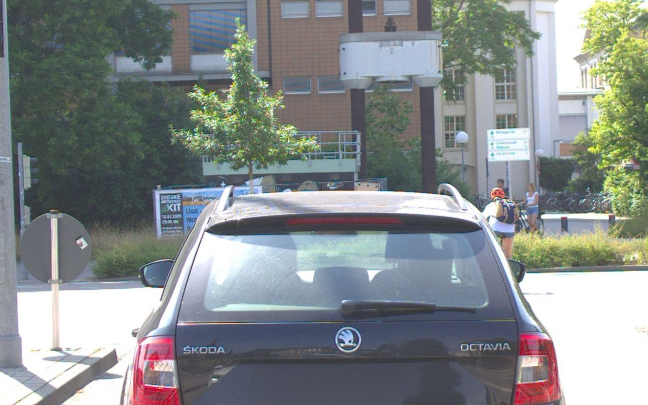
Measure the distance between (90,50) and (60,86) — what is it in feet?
5.24

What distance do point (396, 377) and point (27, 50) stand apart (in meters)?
47.8

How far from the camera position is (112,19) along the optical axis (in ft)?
173

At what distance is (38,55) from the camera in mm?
51658

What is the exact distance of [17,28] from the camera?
52.2m

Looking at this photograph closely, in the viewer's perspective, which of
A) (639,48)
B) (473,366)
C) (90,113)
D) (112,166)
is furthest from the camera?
(639,48)

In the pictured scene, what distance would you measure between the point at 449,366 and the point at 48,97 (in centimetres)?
4700

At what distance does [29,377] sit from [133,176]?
152 ft

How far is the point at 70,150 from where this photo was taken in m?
51.6

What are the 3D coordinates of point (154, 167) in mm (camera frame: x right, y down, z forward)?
(-5992, -1242, 58168)

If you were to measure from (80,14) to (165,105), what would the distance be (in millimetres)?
10218

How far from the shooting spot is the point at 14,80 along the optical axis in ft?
166

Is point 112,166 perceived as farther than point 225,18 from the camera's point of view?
No

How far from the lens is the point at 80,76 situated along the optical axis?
51223 millimetres

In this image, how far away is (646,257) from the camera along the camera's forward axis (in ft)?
127

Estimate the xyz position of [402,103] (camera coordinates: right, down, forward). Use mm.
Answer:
(3124, -3913, 65250)

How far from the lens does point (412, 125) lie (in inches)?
2563

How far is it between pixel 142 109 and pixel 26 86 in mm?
4143

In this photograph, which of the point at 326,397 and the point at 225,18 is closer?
the point at 326,397

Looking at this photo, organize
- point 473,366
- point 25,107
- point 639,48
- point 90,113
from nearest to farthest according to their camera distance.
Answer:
1. point 473,366
2. point 25,107
3. point 90,113
4. point 639,48

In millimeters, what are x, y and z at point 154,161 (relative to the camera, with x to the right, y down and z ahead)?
(-5963, -1446, 58170)

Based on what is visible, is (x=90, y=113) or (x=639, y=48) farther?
(x=639, y=48)

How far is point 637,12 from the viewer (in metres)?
76.7
